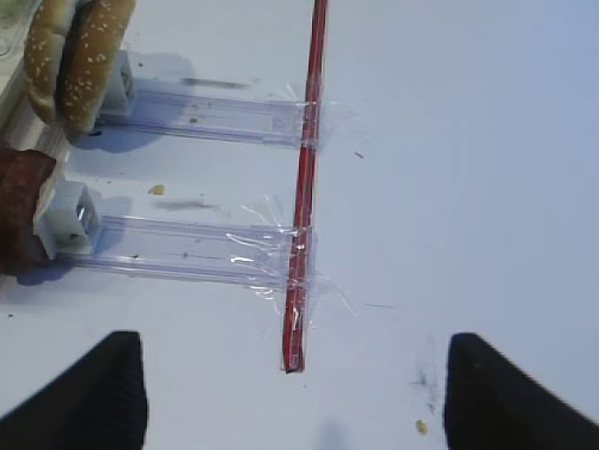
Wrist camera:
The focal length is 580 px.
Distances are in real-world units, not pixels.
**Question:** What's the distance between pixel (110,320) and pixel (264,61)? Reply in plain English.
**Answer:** Best guess: 22.2 centimeters.

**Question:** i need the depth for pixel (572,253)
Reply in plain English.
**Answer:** Approximately 34.5 centimeters.

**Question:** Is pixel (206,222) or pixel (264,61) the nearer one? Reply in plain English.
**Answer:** Going with pixel (206,222).

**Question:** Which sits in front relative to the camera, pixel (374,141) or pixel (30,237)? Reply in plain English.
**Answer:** Pixel (30,237) is nearer.

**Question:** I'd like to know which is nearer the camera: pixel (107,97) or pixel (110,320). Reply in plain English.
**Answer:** Pixel (110,320) is the nearer one.

